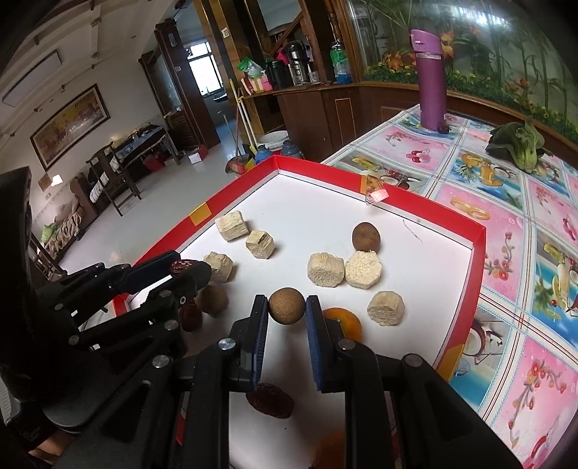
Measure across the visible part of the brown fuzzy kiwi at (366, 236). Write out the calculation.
Real size ≈ 2.3 cm
Edge pixels: (351, 236), (380, 237)
Apparent size = √((380 - 351)² + (237 - 236)²) = 29 px
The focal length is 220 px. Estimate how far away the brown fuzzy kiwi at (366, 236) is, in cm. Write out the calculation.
Depth = focal length × real size / apparent size = 220 × 2.3 / 29 = 17.4 cm
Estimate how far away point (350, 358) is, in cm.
6.9
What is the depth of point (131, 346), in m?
0.07
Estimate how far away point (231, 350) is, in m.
0.07
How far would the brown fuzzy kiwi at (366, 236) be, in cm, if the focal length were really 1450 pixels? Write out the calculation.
Depth = focal length × real size / apparent size = 1450 × 2.3 / 29 = 115.0 cm
